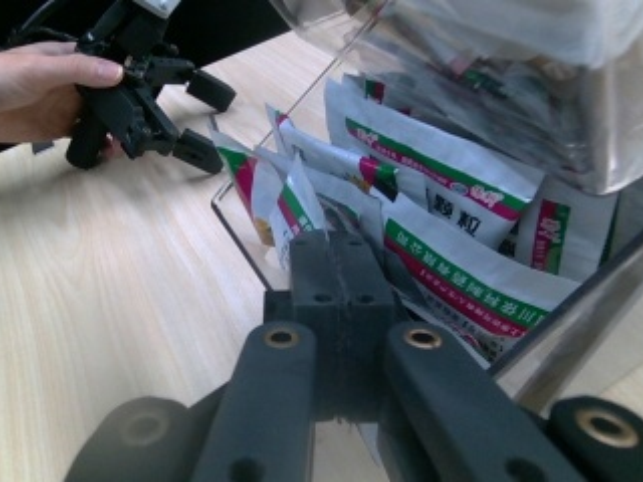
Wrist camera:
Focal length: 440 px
Give the depth of point (79,392) relative to the camera. In m, please. Digits only.
0.219
Between point (79,392) and point (591,39), what's the distance? In m, please. Digits only.
0.251
What's the z-distance of point (489,326) from the camera? In m, please. Digits only.
0.128
What distance is point (9,139) from the camera at? In m, please. Digits only.
0.316
